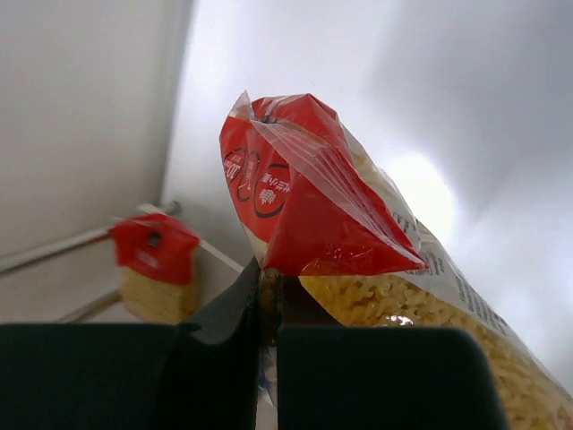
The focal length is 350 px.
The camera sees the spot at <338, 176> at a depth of 12.2 cm.
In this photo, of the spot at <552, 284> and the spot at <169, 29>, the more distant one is the spot at <169, 29>.
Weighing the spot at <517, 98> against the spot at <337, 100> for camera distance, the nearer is the spot at <517, 98>.
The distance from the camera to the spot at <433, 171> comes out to 41.4 cm.
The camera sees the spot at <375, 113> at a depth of 42.9 cm.
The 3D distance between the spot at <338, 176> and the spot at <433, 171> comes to 33.4 cm.
